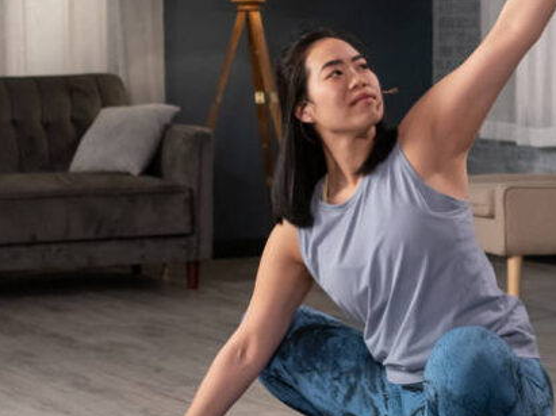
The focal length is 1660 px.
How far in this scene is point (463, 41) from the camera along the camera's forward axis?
768cm

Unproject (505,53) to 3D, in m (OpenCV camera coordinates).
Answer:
(0.36, -0.24, 2.58)

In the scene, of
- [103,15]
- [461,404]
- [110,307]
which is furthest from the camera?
[103,15]

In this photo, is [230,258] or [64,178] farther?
[230,258]

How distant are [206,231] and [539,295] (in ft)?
4.28

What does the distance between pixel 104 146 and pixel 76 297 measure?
66 centimetres

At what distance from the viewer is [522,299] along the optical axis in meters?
6.05

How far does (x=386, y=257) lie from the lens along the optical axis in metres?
2.66

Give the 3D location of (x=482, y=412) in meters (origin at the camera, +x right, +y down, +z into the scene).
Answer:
(0.31, 0.31, 2.53)

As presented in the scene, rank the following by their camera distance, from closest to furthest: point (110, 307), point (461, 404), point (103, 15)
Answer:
point (461, 404) → point (110, 307) → point (103, 15)

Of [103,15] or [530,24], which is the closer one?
[530,24]

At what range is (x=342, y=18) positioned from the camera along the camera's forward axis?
7.70 meters

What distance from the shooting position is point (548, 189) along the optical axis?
5.57m

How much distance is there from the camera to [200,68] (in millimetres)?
7476

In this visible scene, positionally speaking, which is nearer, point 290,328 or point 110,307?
point 290,328

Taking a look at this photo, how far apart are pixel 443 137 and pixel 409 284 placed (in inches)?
9.6

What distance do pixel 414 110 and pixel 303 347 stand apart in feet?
1.56

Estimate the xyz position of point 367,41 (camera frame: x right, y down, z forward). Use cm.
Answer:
(42, -78, 770)

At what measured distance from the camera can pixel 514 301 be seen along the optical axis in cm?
273

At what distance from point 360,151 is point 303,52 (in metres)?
0.19

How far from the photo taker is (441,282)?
267 cm

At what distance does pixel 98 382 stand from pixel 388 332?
76.4 inches

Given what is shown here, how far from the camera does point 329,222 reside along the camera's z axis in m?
2.75
